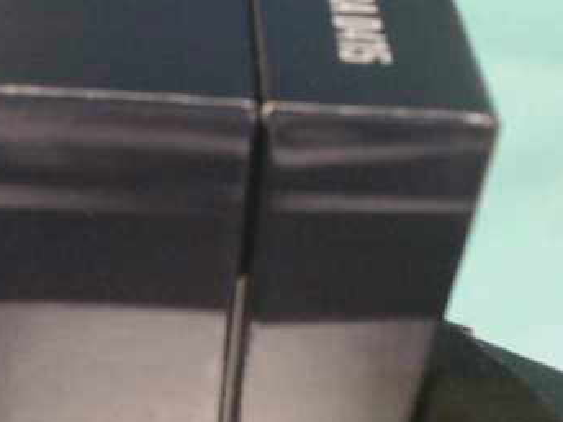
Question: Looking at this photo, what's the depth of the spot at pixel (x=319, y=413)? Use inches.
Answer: around 4.7 inches

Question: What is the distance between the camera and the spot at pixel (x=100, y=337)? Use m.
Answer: around 0.110 metres

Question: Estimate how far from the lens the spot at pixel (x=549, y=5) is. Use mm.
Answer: around 427 millimetres

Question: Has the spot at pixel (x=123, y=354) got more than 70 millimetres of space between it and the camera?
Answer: yes

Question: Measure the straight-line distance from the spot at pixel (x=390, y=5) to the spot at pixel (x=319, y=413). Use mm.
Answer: around 45 millimetres

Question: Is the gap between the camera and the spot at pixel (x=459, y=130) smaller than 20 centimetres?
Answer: yes

